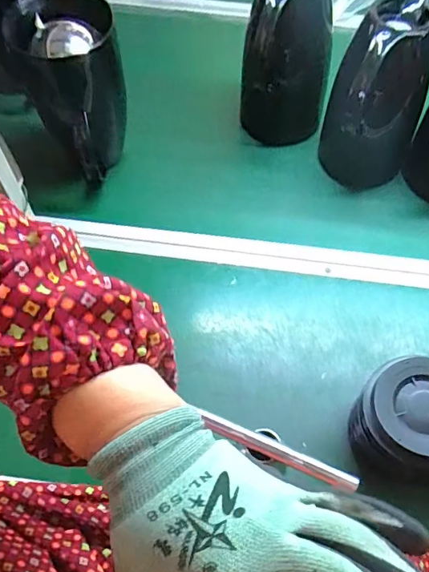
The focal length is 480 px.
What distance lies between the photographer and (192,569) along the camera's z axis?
0.186 metres

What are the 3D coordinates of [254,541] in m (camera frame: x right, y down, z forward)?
(0.018, 0.114, 0.192)

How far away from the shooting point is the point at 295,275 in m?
0.665

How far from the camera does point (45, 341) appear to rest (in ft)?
0.786

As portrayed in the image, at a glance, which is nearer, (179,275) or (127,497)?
(127,497)

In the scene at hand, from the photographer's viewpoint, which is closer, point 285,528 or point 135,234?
point 285,528

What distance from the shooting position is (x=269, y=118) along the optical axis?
2.704 ft

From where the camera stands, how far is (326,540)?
0.203 meters

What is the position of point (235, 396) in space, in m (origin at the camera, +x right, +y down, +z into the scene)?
(0.026, 0.137, 0.554)

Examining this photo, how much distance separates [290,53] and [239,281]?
0.367 meters

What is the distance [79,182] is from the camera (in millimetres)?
761

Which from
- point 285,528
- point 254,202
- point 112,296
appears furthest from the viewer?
point 254,202

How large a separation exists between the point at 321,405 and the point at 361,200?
350mm

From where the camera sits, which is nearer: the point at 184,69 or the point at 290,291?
the point at 290,291

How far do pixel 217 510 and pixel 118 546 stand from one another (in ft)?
0.181

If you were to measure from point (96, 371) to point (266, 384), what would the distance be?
0.352 m

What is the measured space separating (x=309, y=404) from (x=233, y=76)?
1.867 feet

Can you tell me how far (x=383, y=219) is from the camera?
72.4cm

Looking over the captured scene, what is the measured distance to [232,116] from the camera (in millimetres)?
842

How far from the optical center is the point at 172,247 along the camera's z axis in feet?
2.272

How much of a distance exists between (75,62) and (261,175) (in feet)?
0.980

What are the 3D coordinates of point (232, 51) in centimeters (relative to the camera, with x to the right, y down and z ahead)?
(3.3, -37.7, 92.5)

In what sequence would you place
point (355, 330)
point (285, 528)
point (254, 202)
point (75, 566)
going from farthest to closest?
point (254, 202)
point (355, 330)
point (75, 566)
point (285, 528)
